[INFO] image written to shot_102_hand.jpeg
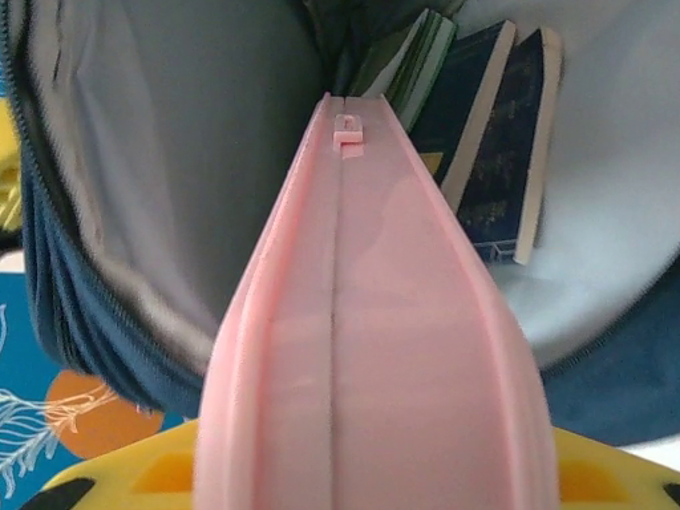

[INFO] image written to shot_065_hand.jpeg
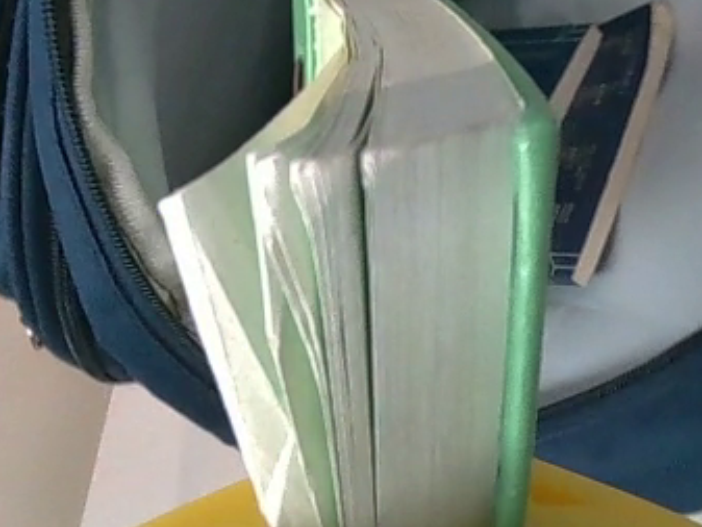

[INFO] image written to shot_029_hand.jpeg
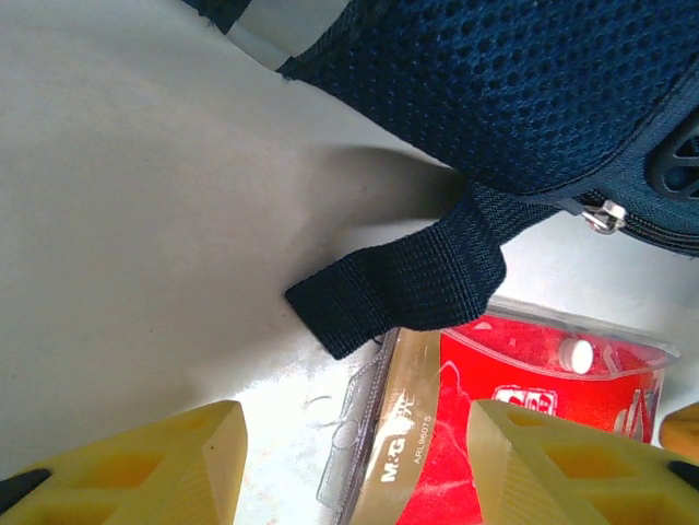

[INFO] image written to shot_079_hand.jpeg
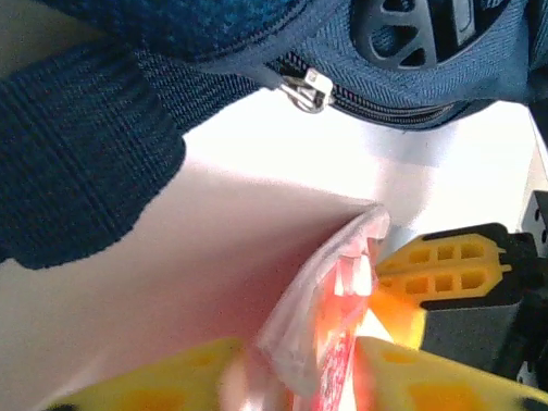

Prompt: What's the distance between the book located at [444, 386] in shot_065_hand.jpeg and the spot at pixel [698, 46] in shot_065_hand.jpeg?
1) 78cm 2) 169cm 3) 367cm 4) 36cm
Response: 4)

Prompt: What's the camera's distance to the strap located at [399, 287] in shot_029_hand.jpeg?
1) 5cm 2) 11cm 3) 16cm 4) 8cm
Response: 2)

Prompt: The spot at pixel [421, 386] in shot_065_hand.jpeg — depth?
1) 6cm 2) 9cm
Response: 1)

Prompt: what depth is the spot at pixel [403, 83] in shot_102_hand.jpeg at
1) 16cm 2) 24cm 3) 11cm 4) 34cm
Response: 4)

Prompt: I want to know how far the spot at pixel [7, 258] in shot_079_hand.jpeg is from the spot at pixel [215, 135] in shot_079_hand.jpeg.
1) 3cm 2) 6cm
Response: 2)

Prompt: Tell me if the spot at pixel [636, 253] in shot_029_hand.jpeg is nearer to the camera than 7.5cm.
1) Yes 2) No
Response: 2)

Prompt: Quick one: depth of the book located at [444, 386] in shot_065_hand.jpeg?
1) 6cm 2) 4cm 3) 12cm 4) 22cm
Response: 1)

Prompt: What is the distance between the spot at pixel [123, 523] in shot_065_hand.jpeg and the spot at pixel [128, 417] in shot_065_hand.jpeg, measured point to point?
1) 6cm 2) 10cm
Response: 2)

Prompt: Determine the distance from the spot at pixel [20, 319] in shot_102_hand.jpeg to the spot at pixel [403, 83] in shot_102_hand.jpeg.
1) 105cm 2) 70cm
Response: 2)

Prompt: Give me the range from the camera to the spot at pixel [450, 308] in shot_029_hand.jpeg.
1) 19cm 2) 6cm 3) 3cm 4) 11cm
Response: 4)

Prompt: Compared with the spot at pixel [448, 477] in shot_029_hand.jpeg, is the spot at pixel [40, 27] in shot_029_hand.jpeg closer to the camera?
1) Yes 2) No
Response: 1)

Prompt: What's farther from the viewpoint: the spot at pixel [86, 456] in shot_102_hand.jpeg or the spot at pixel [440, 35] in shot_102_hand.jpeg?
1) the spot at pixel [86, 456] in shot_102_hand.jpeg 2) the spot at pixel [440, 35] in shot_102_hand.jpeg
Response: 1)

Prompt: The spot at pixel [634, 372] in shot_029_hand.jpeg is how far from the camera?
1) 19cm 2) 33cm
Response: 1)

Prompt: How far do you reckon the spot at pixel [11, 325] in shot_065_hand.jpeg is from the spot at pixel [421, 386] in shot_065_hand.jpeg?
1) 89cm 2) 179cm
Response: 1)

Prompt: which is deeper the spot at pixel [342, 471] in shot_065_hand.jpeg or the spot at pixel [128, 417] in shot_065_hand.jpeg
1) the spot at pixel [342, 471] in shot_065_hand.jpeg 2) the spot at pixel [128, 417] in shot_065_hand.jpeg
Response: 2)

